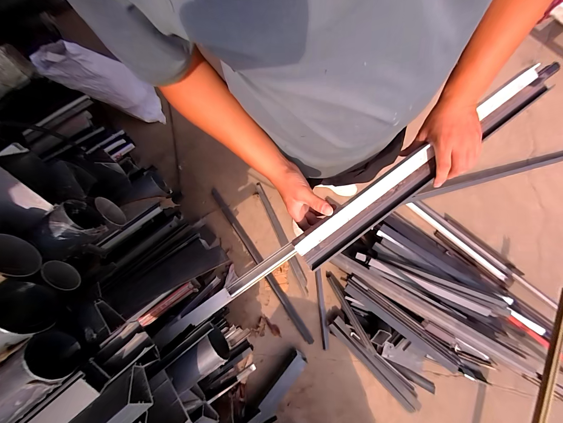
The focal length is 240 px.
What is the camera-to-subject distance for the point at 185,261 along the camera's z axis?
1053mm

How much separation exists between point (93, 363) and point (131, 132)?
1727mm

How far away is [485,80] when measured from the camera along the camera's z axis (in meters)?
0.390

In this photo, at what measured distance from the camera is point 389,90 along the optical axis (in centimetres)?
26.3

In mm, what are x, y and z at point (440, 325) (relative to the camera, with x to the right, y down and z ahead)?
(745, 533, 1110)

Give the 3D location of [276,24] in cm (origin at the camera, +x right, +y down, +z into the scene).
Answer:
(-0.4, -14.7, 18.6)

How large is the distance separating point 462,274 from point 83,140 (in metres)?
2.171

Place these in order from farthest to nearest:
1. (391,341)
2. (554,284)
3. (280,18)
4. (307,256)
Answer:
1. (554,284)
2. (391,341)
3. (307,256)
4. (280,18)

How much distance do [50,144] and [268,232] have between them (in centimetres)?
116.0

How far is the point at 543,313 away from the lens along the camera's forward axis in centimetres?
123.2

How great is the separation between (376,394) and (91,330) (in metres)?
1.497

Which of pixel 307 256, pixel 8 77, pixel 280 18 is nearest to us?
pixel 280 18

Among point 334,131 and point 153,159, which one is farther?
point 153,159

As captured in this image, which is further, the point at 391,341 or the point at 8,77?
the point at 391,341

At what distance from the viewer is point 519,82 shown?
19.56 inches

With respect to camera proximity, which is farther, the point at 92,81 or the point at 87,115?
the point at 87,115

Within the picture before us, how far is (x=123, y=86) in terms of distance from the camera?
131.6cm

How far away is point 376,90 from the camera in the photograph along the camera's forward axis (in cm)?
26.4

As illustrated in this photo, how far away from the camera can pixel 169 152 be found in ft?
5.128

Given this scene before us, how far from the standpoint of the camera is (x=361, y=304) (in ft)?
3.913

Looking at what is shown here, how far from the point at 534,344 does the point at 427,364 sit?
56.2 cm

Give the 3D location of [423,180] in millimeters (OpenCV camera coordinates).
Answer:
(278, -61, 465)

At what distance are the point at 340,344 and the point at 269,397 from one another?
0.440 metres
